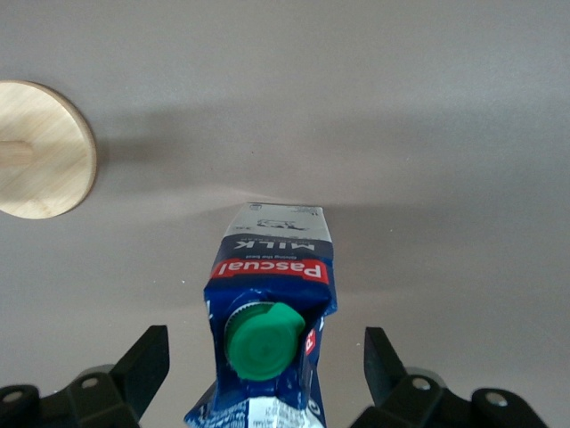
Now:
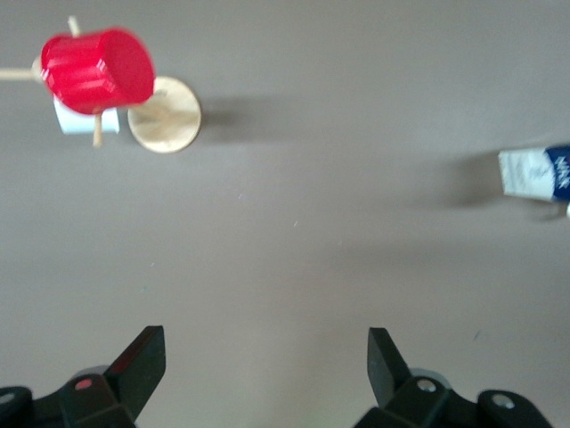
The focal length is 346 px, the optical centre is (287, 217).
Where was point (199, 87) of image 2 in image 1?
[83, 95]
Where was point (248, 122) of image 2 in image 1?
[182, 153]
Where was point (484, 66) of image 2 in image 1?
out of view
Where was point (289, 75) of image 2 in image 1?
[249, 58]
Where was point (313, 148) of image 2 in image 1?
[303, 191]
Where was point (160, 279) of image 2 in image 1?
hidden
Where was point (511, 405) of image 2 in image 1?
on the gripper
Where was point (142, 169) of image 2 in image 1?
[8, 247]
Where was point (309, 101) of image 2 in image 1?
[290, 106]
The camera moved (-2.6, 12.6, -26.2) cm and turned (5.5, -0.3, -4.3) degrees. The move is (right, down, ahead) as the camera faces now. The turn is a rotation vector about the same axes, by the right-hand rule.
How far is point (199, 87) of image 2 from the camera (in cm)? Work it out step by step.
Match in image 1: (83, 95)
Lens distortion: small
With the camera's turn undone = (83, 95) rotated by (-5.5, 0.3, 4.3) degrees = (100, 117)
Shift in x = 100 - 199 = -99 px
Pixels from centre = 100 - 287 = -187 px
Depth = (focal length * move right - pixels from centre * move ahead) / shift = (346 * (-2.6) - (-187) * (-26.2)) / (-99) = (-899.6 - 4899.4) / (-99) = -5799 / (-99) = 58.6 cm
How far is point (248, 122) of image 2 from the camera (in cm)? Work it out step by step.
Match in image 1: (182, 153)
Lens distortion: small
With the camera's turn undone = (182, 153) rotated by (-5.5, 0.3, 4.3) degrees = (189, 179)
Shift in x = 189 - 248 = -59 px
Pixels from centre = 189 - 287 = -98 px
Depth = (focal length * move right - pixels from centre * move ahead) / shift = (346 * (-2.6) - (-98) * (-26.2)) / (-59) = (-899.6 - 2567.6) / (-59) = -3467.2 / (-59) = 58.8 cm
